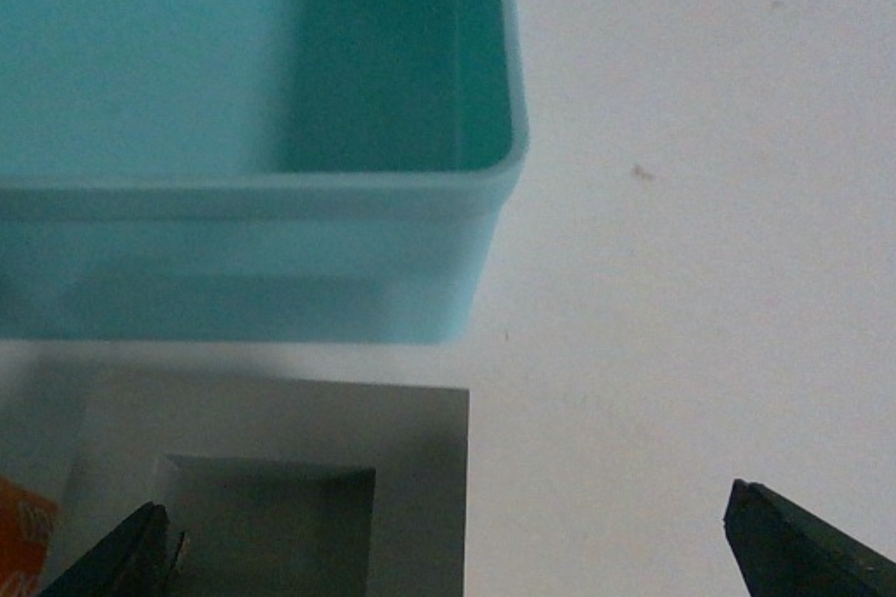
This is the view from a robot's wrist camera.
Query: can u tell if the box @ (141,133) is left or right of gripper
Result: Left
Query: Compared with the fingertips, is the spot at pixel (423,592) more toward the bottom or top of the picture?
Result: Bottom
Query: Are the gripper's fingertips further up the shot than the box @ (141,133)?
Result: No
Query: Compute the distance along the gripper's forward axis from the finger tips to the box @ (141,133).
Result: ~23.5 cm
